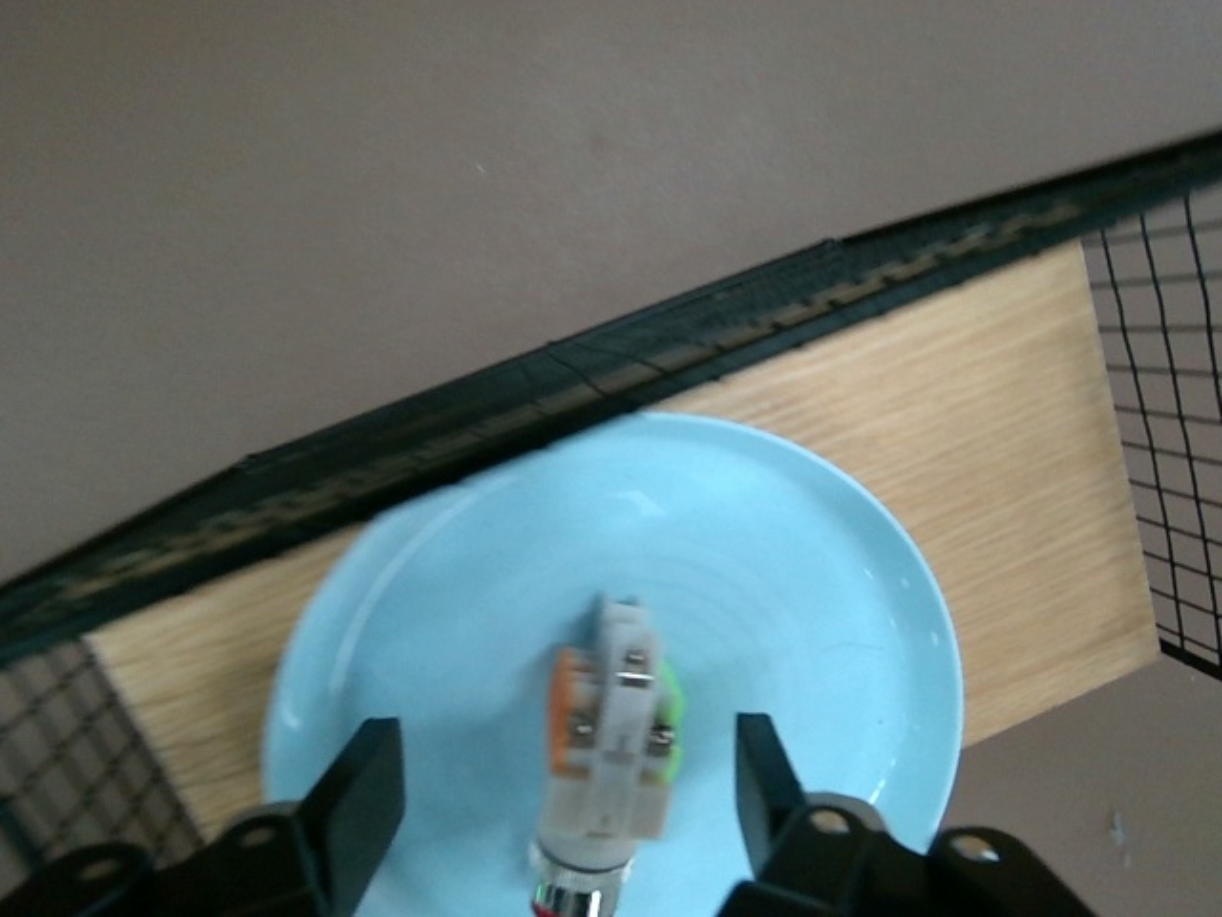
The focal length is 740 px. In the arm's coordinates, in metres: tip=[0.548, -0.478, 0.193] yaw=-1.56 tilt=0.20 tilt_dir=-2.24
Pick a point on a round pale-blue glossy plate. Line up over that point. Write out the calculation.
Round pale-blue glossy plate: pixel (820, 574)
Going straight down, the gripper lands at: (566, 720)
Gap right in the picture ≈ 0.073 m
Gap up in the picture ≈ 0.023 m
Picture right, in the arm's axes = (cos(yaw), sin(yaw)) = (cos(-1.56), sin(-1.56)) = (0.011, -1.000)
Picture up, in the arm's axes = (-sin(yaw), cos(yaw)) = (1.000, 0.011)
Move = gap right · picture right + gap up · picture up = 0.073 · (0.011, -1.000) + 0.023 · (1.000, 0.011) = (0.024, -0.073) m
New position = tip + move = (0.548, -0.478) + (0.024, -0.073) = (0.572, -0.551) m
Distance to move = √(0.024² + (-0.073)²) = 0.077 m
Already lined up (within 0.02 m)? 0.077 ≥ 0.02, so no
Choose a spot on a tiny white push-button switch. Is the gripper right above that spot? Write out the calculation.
Tiny white push-button switch: pixel (610, 757)
Going straight down, the gripper lands at: (566, 720)
Gap right in the picture ≈ 0.010 m
Gap up in the picture ≈ -0.008 m
Picture right, in the arm's axes = (cos(yaw), sin(yaw)) = (cos(-1.56), sin(-1.56)) = (0.011, -1.000)
Picture up, in the arm's axes = (-sin(yaw), cos(yaw)) = (1.000, 0.011)
Move = gap right · picture right + gap up · picture up = 0.010 · (0.011, -1.000) + (-0.008) · (1.000, 0.011) = (-0.008, -0.010) m
New position = tip + move = (0.548, -0.478) + (-0.008, -0.010) = (0.540, -0.488) m
Distance to move = √((-0.008)² + (-0.010)²) = 0.013 m
Lined up (within 0.02 m)? 0.013 < 0.02, so yes
